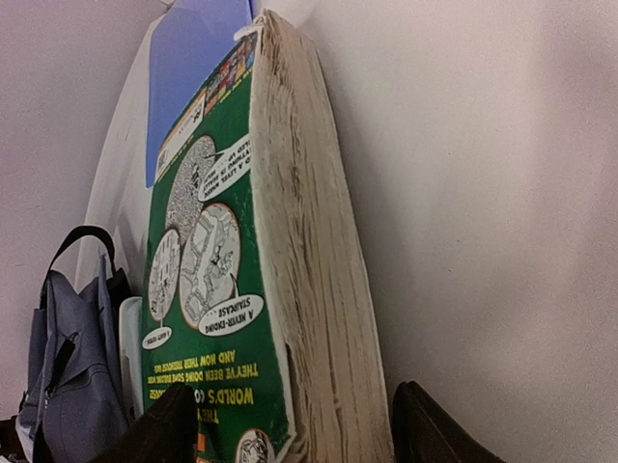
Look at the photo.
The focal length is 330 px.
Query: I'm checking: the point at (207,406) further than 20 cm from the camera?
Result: Nope.
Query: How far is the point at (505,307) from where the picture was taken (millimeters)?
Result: About 82 mm.
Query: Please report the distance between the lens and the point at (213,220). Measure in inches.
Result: About 4.5 in.
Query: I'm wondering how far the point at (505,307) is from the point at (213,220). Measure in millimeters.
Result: About 99 mm.
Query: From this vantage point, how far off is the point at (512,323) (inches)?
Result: About 3.1 in.
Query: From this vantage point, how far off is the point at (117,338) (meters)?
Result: About 0.209 m.
